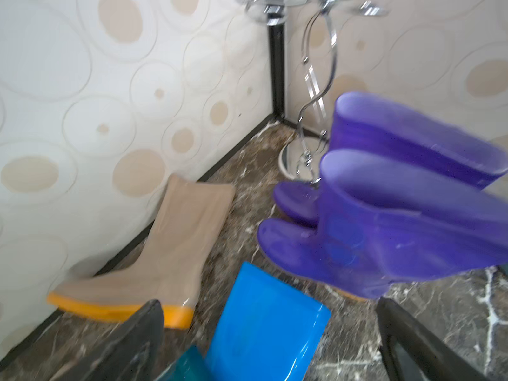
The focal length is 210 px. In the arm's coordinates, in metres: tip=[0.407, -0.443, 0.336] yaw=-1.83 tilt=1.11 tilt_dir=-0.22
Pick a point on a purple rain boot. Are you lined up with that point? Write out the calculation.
Purple rain boot: at (408, 225)
Going straight down, the gripper lands at: (283, 344)
Error right in the picture ≈ 0.109 m
Error up in the picture ≈ 0.065 m
Picture right, in the arm's axes = (cos(yaw), sin(yaw)) = (cos(-1.83), sin(-1.83)) = (-0.256, -0.967)
Picture up, in the arm's axes = (-sin(yaw), cos(yaw)) = (0.967, -0.256)
Move = error right × picture right + error up × picture up = 0.109 × (-0.256, -0.967) + 0.065 × (0.967, -0.256) = (0.035, -0.122) m
Goal = tip + move = (0.407, -0.443) + (0.035, -0.122) = (0.442, -0.565) m
Distance to move = √(0.035² + (-0.122)²) = 0.127 m
Lined up (within 0.02 m)? 0.127 ≥ 0.02, so no
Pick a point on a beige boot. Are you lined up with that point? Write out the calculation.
Beige boot: at (163, 277)
Going straight down, the gripper lands at: (283, 344)
Error right in the picture ≈ -0.203 m
Error up in the picture ≈ 0.090 m
Picture right, in the arm's axes = (cos(yaw), sin(yaw)) = (cos(-1.83), sin(-1.83)) = (-0.256, -0.967)
Picture up, in the arm's axes = (-sin(yaw), cos(yaw)) = (0.967, -0.256)
Move = error right × picture right + error up × picture up = -0.203 × (-0.256, -0.967) + 0.090 × (0.967, -0.256) = (0.139, 0.173) m
Goal = tip + move = (0.407, -0.443) + (0.139, 0.173) = (0.546, -0.270) m
Distance to move = √(0.139² + 0.173²) = 0.222 m
Lined up (within 0.02 m)? 0.222 ≥ 0.02, so no
